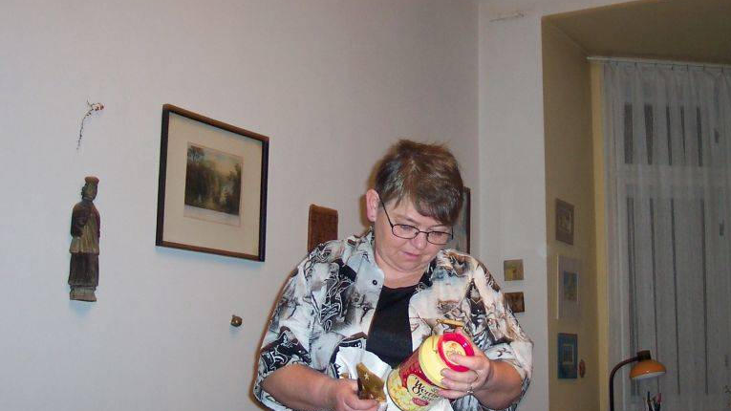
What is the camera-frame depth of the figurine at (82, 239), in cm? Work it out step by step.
Edge pixels: (87, 176), (83, 301)
Real size across the line of sight ≈ 34.8 cm
Size in pixels = √((87 − 83)² + (301 − 176)²) = 125 px
Focal length ≈ 970 px
Distance from the camera = focal length × real size / size in pixels = 970 × 34.8 / 125 = 270.0 cm
